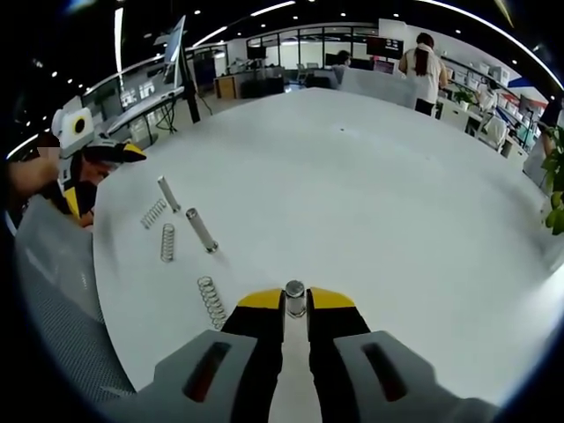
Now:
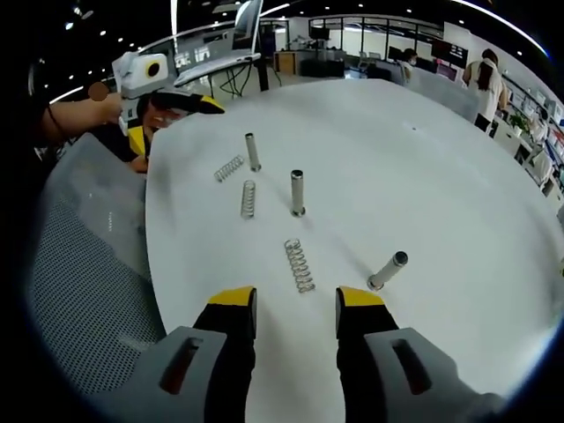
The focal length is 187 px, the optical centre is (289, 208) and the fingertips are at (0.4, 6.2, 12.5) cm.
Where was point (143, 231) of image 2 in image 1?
[96, 283]
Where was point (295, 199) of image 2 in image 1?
[201, 236]
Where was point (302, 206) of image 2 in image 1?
[213, 241]
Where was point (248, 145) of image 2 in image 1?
[163, 189]
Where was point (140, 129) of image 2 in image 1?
[73, 190]
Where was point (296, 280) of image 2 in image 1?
[210, 317]
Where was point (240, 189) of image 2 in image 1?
[160, 234]
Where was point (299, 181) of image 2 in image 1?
[195, 219]
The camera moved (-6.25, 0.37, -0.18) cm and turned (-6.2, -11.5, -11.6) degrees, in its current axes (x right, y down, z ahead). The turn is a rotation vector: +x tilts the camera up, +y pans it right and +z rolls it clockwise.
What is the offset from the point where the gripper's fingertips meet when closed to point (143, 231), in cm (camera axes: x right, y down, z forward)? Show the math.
In image 1: (96, 283)
Lens distortion: too large to triangulate
Estimated depth ~ 22.6 cm
Right of the camera ~ -23.1 cm
Down from the camera ~ 3.6 cm
From the fingertips = (right, down, depth) - fingertips = (-23.1, 3.6, 22.6) - (0.4, 6.2, 12.5) = (-23.5, -2.6, 10.1) cm
Between the fingers? no
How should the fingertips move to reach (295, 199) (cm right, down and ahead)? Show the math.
In image 1: (201, 236)
Lens distortion: too large to triangulate
Estimated depth ~ 19.4 cm
Right of the camera = (x - centre x) * depth / focal length = (295 - 289) * 19.4 / 187 = 0.6 cm
Down from the camera = (y - centre y) * depth / focal length = (199 - 208) * 19.4 / 187 = -0.9 cm
From the fingertips = (right, down, depth) - fingertips = (0.6, -0.9, 19.4) - (0.4, 6.2, 12.5) = (0.2, -7.1, 6.9) cm
Between the fingers? no
